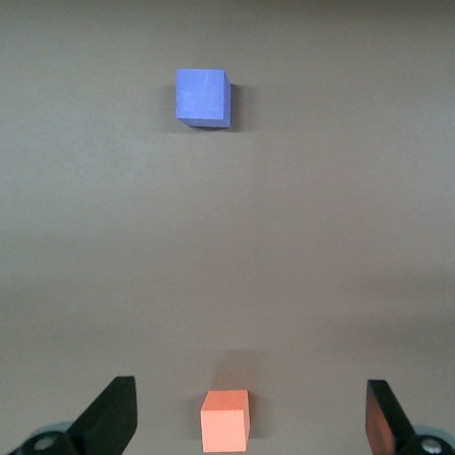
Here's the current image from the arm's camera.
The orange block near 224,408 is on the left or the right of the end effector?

left

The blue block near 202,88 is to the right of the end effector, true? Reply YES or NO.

NO

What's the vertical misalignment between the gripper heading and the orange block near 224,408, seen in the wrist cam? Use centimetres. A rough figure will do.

down: 21 cm

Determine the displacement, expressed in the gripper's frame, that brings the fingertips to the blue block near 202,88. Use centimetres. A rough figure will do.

left: 8 cm, then up: 21 cm, then forward: 34 cm

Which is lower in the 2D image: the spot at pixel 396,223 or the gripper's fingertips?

the gripper's fingertips

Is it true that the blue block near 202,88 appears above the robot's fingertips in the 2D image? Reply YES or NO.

YES

